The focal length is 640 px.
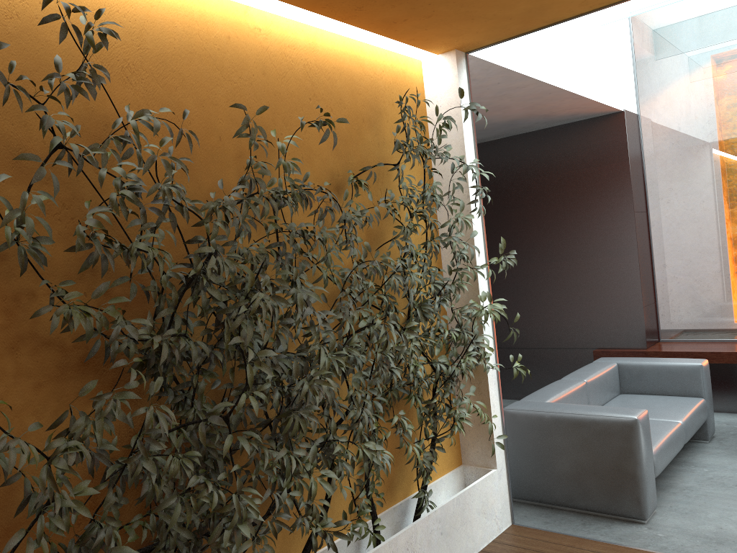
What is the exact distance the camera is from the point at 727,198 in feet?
20.6

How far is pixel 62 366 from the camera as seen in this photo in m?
2.20

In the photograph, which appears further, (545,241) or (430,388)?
(545,241)

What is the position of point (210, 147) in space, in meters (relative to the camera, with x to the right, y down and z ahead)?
(-0.68, -0.55, 2.74)

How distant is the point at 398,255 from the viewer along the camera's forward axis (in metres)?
3.73

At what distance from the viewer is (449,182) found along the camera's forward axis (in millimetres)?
4003

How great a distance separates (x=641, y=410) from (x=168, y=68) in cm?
335

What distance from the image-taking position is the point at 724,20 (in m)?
6.17

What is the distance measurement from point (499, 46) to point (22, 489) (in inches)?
149

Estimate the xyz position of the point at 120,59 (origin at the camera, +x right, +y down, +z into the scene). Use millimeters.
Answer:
(-949, -831, 2444)

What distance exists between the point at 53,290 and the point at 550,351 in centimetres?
589

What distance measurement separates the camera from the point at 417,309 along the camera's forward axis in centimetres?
341

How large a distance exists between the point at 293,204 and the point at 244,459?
113cm

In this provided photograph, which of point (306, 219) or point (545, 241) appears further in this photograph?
point (545, 241)

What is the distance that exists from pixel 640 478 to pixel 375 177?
7.96 ft

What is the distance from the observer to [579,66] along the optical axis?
552 cm

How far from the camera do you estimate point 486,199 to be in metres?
7.40

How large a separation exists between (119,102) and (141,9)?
1.35 ft

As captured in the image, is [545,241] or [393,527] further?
[545,241]

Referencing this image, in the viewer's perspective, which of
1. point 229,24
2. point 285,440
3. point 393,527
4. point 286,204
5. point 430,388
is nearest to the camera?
point 285,440

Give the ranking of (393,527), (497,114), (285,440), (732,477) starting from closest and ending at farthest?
1. (285,440)
2. (393,527)
3. (732,477)
4. (497,114)

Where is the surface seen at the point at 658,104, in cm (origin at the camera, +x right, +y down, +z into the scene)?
(300, -177, 660)

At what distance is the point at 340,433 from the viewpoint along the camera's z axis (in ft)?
10.7
